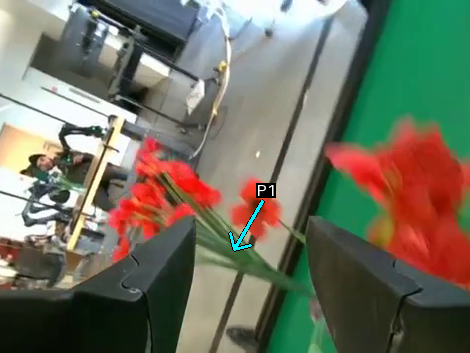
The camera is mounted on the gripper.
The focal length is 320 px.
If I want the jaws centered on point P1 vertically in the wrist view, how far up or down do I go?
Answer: 11.2 centimeters down
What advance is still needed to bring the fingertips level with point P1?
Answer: 16.7 centimeters
